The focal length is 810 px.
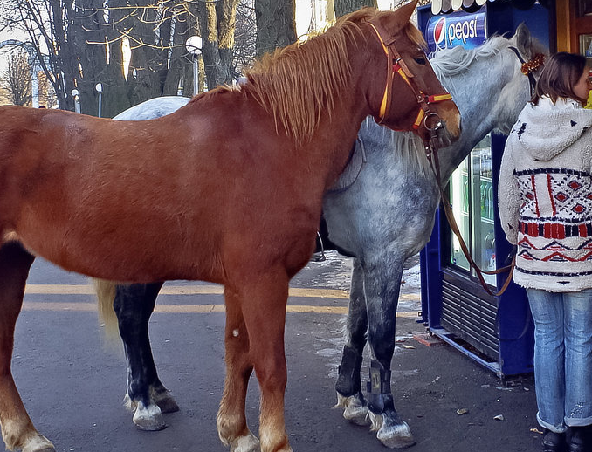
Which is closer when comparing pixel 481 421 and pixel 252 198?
pixel 252 198

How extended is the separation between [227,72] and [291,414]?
33.5 feet

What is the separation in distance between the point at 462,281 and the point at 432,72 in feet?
7.16

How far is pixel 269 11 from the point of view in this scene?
32.9 feet

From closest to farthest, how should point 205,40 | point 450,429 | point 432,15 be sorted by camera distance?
point 450,429, point 432,15, point 205,40

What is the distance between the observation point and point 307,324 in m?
7.02

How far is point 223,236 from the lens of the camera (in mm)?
3843

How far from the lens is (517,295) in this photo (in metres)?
5.15

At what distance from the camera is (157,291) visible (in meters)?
4.99

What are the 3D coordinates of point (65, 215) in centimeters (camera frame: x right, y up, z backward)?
(-110, 5, -384)

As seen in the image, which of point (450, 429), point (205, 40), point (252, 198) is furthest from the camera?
point (205, 40)

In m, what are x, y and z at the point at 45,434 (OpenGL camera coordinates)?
(-1.43, -1.19, -4.70)

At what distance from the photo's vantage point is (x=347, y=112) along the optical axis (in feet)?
13.0

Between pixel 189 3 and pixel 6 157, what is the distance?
36.2 feet

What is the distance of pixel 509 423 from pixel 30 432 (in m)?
2.60

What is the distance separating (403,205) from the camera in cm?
440

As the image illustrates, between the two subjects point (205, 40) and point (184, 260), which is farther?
point (205, 40)

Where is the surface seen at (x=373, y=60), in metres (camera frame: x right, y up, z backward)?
(0.38, 0.82, -3.96)

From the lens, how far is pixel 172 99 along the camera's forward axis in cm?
516

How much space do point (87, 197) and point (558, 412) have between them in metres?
2.54

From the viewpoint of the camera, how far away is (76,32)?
25.7 m

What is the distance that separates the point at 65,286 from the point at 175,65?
40.7ft

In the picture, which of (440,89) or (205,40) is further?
(205,40)
